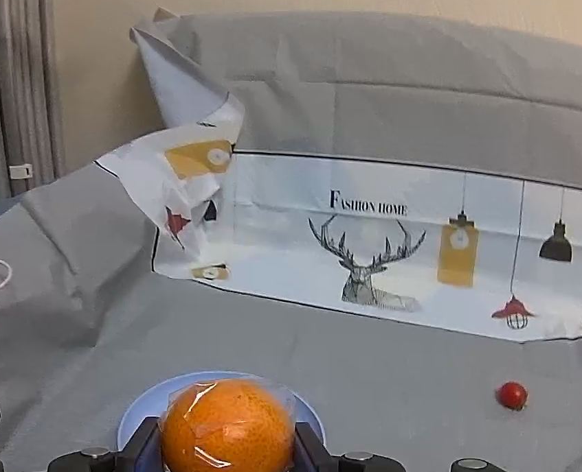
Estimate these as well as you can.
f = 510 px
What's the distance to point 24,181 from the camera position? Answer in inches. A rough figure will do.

Looks like 38 inches.

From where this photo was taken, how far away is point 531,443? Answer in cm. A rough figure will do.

49 centimeters from the camera.

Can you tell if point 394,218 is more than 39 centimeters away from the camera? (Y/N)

Y

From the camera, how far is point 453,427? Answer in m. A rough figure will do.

Around 0.51 meters.

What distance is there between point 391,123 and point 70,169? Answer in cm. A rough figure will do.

Best guess: 83 centimeters.

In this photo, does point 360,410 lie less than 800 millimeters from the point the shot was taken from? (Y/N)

Y

